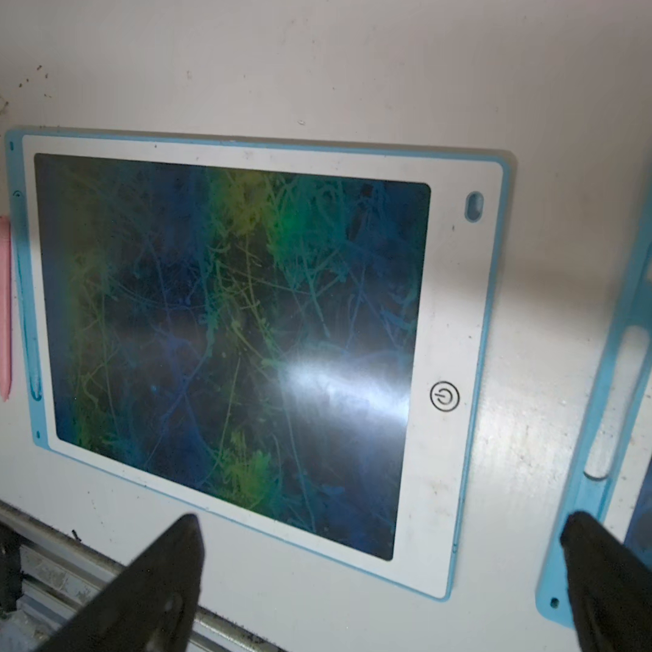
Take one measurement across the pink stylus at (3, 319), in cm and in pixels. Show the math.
True span ≈ 12.2 cm
Edge pixels: (3, 215), (4, 400)
Apparent span = √((4 - 3)² + (400 - 215)²) = 185 px
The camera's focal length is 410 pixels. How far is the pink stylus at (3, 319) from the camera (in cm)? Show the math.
Distance = focal length · true span / apparent span = 410 · 12.2 / 185 = 27.0 cm
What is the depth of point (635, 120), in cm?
14.4
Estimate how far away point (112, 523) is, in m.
0.27
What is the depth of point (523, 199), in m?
0.16
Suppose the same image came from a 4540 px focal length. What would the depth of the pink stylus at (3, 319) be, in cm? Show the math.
Distance = focal length · true span / apparent span = 4540 · 12.2 / 185 = 299.4 cm
